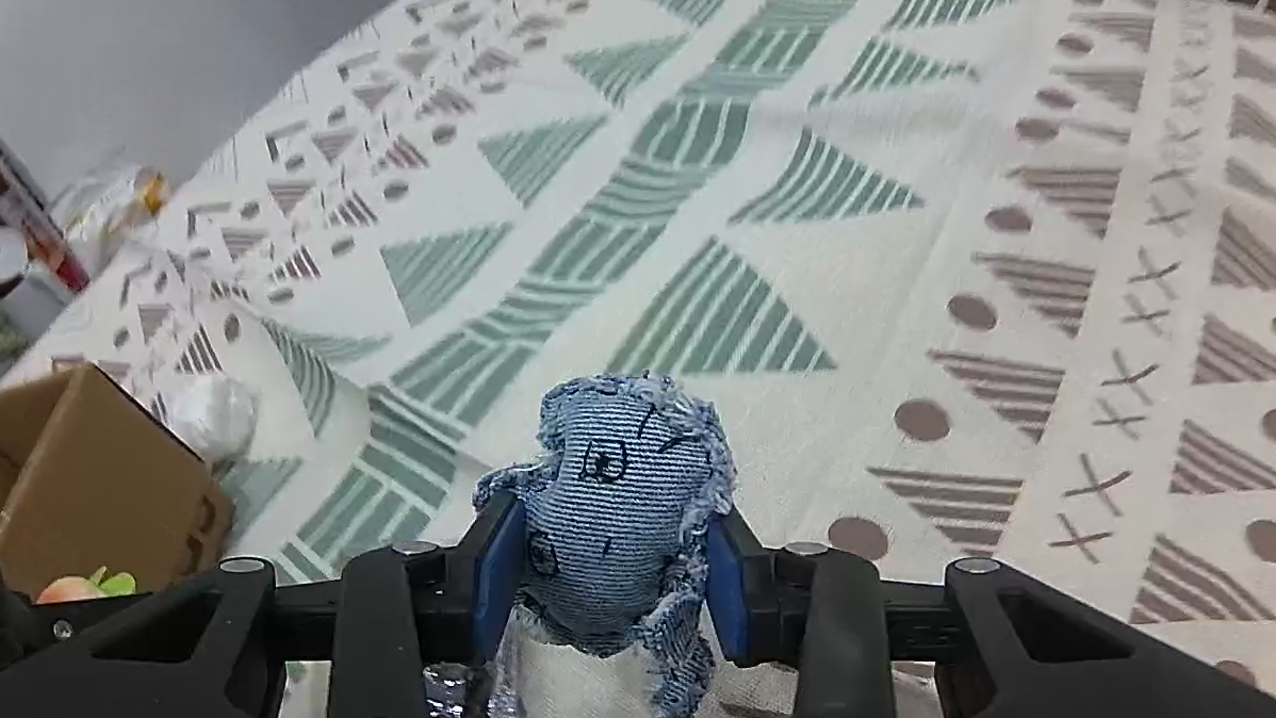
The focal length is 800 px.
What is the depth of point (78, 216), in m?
1.118
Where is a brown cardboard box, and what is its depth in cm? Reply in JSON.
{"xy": [54, 467], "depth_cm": 23.0}
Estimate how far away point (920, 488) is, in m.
0.220
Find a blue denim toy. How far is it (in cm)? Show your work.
Location: (628, 482)
Edges: (585, 651), (616, 377)
Apparent span = √((616 - 585)² + (651 - 377)²) = 276 px
Real span ≈ 4.9 cm
Depth = focal length × real span / apparent span = 800 × 4.9 / 276 = 14.2 cm
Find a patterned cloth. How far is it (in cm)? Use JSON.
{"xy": [995, 250], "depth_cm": 26.6}
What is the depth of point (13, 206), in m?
1.407
